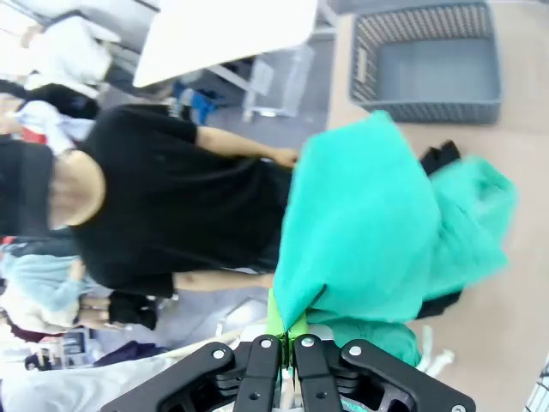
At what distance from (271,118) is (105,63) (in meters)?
1.685

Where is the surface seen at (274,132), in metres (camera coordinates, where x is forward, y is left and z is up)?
(2.047, 0.010, 0.519)

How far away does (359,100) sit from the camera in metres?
0.587

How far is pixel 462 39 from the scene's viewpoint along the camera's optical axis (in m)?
0.526

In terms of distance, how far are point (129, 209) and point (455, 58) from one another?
760 mm

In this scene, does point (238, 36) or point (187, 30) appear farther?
point (187, 30)

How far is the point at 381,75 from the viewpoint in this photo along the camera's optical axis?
65.4 centimetres

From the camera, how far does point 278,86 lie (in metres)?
2.035

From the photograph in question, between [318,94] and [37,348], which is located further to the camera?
[37,348]

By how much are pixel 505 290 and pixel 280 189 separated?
0.620 metres

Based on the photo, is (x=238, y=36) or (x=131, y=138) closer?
(x=131, y=138)

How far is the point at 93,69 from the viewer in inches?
88.79

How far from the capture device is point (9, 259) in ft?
4.227

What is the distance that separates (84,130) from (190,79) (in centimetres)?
81.5

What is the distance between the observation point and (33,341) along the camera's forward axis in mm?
2226

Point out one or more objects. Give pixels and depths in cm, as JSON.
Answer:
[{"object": "person", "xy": [172, 197], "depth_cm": 64.1}]

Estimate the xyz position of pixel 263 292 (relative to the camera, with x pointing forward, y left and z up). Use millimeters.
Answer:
(1967, 76, -534)

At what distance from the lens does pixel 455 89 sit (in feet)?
1.777
